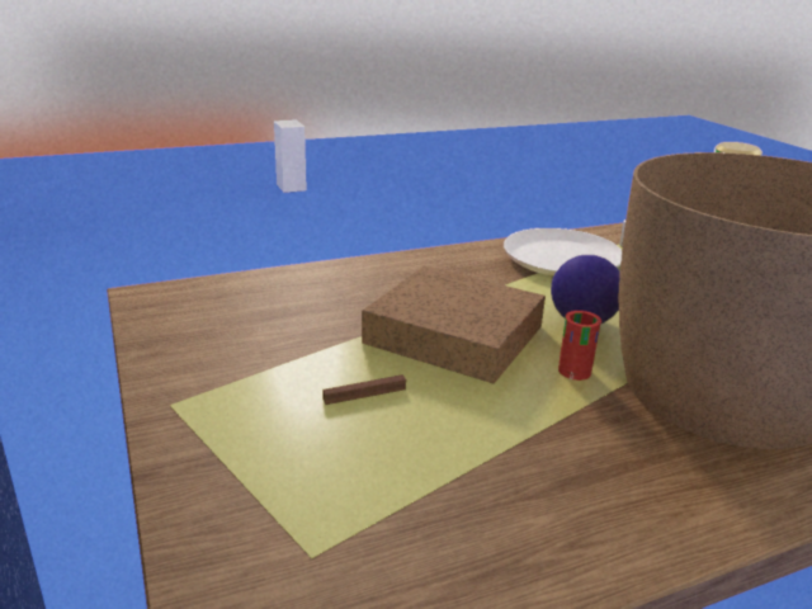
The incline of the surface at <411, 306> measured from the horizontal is 0°.
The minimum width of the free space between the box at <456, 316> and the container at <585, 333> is 3.9cm.
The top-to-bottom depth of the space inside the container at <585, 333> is 4.7cm.
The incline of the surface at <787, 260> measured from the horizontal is 90°.
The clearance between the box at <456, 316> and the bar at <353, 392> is 4.2cm.
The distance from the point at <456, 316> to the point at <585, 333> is 11.7cm.
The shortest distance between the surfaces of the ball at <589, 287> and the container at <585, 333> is 5.0cm.
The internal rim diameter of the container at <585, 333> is 2.3cm.
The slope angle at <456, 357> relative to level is 90°.
